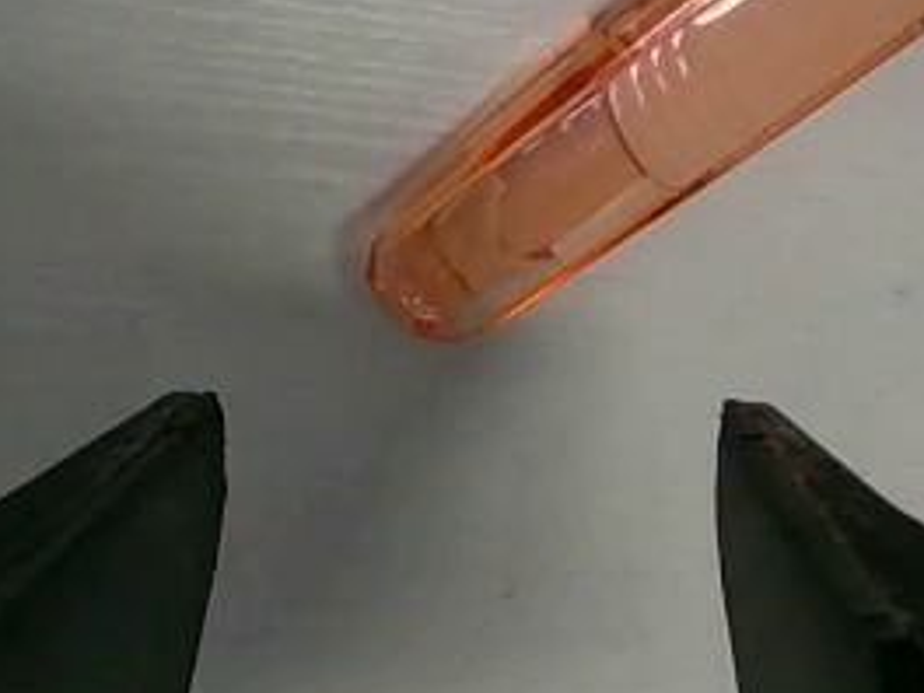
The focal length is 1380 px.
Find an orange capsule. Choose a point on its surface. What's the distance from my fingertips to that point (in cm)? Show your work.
Where the fingertips would meet: pixel (463, 430), depth: about 14.9 cm
Orange capsule: pixel (663, 138), depth: about 17.0 cm
Ahead = object depth - fingertip depth = 17.0 - 14.9 = 2.1 cm
Right of the fingertips: about 2.4 cm
Down from the fingertips: about -3.4 cm
Total distance = sqrt(ahead^2 + right^2 + down^2) = sqrt(2.1^2 + 2.4^2 + (-3.4)^2) = 4.7 cm
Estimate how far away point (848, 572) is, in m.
0.095
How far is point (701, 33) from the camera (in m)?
0.167
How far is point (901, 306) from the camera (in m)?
0.208
